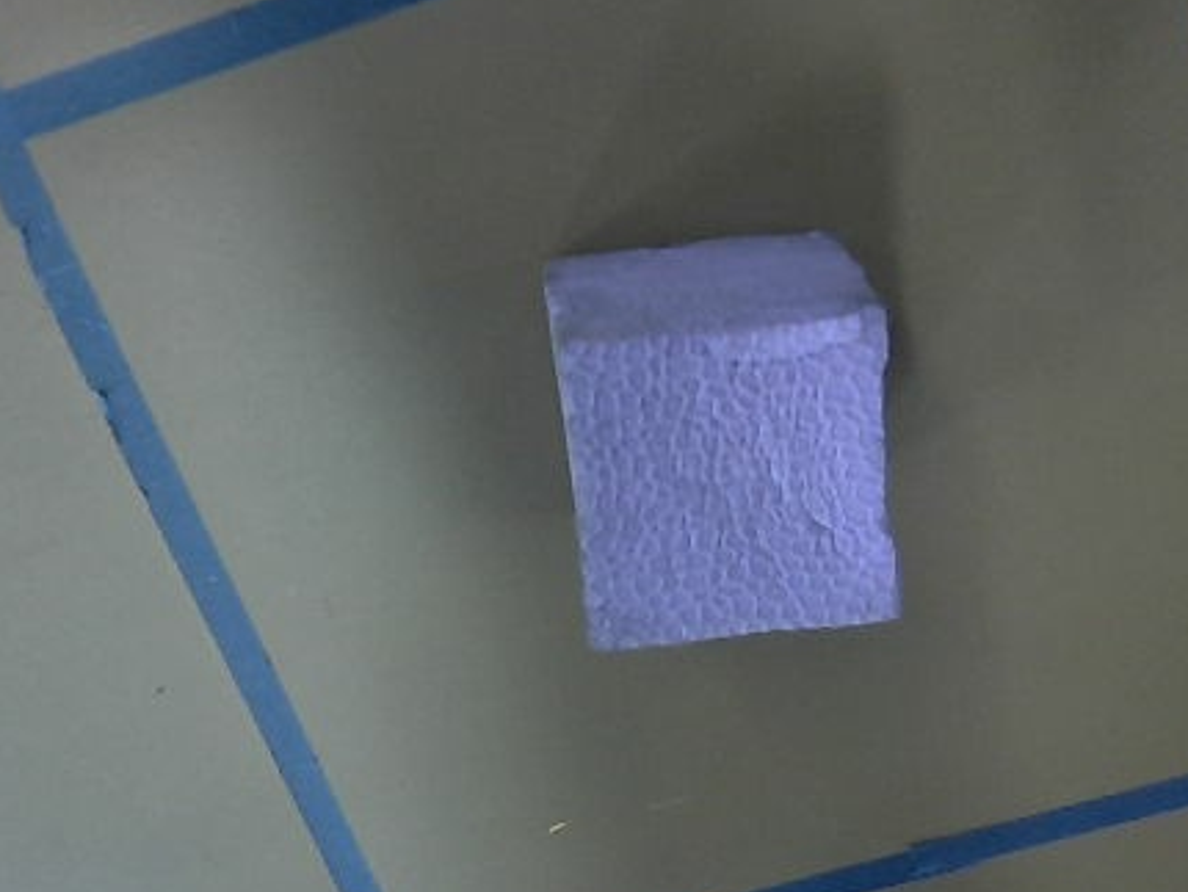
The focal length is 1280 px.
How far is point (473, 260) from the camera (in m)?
0.27
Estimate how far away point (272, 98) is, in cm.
25.1
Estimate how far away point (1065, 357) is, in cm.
27.5
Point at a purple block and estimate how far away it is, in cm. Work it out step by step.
Pixel: (719, 363)
Edge pixels: (569, 455), (882, 422)
Apparent size = sqrt((882 - 569)**2 + (455 - 422)**2) = 315 px
Actual size ~ 5.2 cm
Depth = focal length * actual size / apparent size = 1280 * 5.2 / 315 = 21.1 cm
